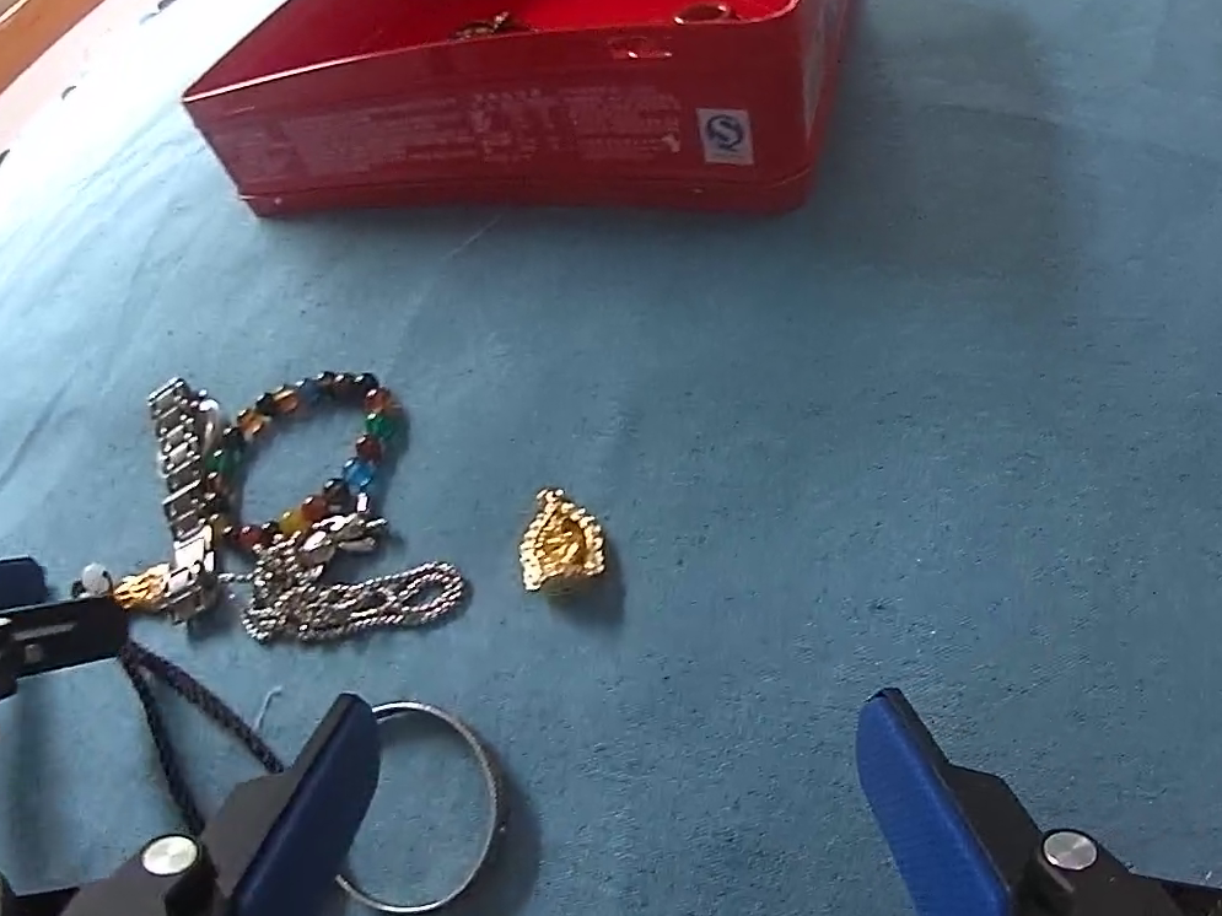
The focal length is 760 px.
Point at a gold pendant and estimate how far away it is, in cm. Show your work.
Position in the image: (564, 548)
Edges: (520, 541), (606, 541)
Apparent span = 606 - 520 = 86 px
Actual span ≈ 2.1 cm
Depth = focal length * actual span / apparent span = 760 * 2.1 / 86 = 18.6 cm
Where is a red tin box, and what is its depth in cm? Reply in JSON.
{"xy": [521, 143], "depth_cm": 22.4}
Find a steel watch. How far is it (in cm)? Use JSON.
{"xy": [186, 462], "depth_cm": 21.8}
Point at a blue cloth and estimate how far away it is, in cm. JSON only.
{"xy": [1049, 425], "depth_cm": 16.8}
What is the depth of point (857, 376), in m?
0.187
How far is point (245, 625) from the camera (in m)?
0.190
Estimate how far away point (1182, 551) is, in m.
0.145
